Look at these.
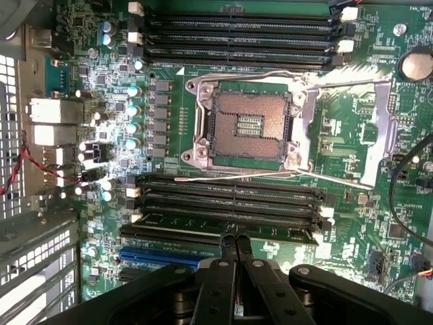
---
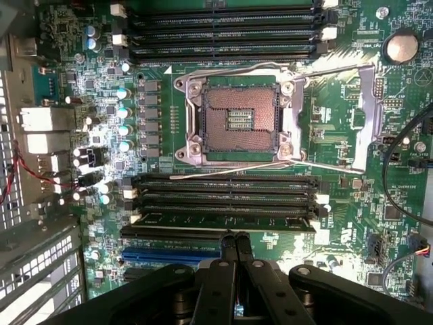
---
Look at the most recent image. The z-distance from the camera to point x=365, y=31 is 18.7 cm.
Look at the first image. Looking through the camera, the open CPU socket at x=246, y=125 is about 20.5 cm away.
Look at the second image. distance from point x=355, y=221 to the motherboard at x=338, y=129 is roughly 7.5 cm
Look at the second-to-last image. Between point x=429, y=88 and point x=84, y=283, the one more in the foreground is point x=429, y=88.
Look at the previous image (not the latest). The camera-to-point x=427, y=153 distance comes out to 19.3 cm.
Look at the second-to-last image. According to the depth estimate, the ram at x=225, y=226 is 21.4 cm from the camera.
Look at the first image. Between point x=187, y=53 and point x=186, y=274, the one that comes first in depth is point x=186, y=274.
